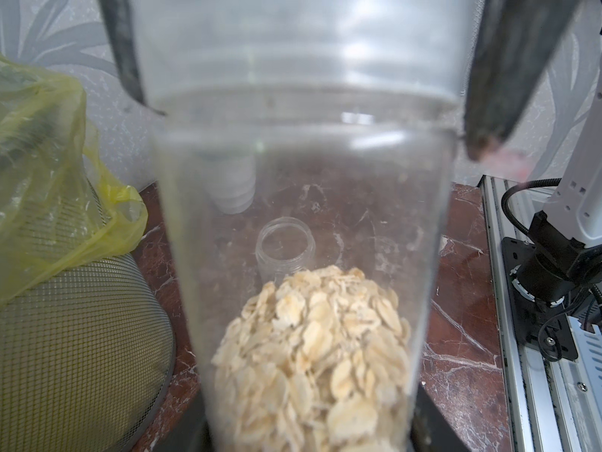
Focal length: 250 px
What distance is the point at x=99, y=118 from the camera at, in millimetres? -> About 513 millimetres.
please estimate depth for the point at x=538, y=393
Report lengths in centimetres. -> About 29.2 centimetres.
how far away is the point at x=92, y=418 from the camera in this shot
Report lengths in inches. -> About 8.7 inches.
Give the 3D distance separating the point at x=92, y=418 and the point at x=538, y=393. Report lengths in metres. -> About 0.473 metres.
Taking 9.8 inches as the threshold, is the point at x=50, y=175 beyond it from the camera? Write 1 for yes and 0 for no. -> 0
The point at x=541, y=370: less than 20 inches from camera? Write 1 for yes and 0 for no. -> 1
